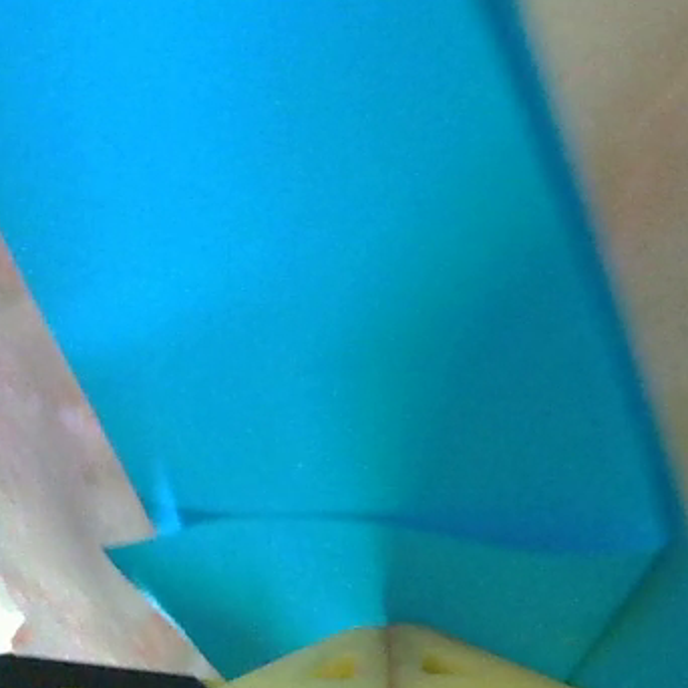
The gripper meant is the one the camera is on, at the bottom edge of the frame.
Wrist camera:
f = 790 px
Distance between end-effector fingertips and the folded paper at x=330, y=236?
approx. 5.2 cm
